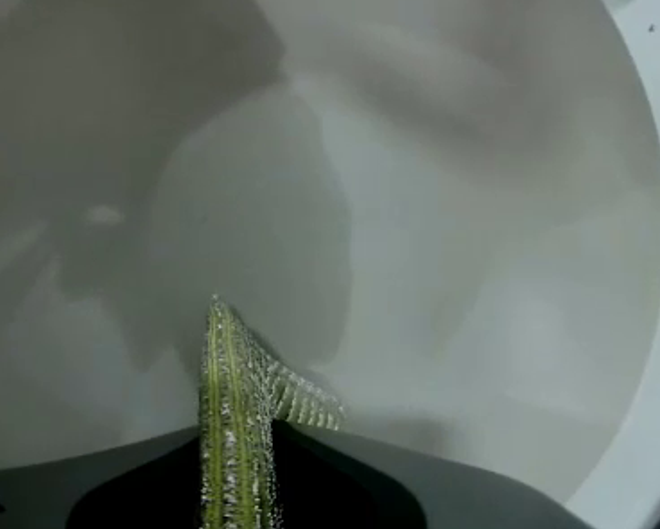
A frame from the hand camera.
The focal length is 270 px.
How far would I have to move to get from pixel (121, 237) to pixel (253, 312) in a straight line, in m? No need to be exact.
0.07m
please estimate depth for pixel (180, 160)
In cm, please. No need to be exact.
10cm
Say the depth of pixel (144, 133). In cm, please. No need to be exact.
9cm
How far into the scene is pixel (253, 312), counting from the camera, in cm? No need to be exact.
12cm
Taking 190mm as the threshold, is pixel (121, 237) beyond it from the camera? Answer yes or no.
no
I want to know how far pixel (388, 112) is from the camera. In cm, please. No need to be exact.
14cm
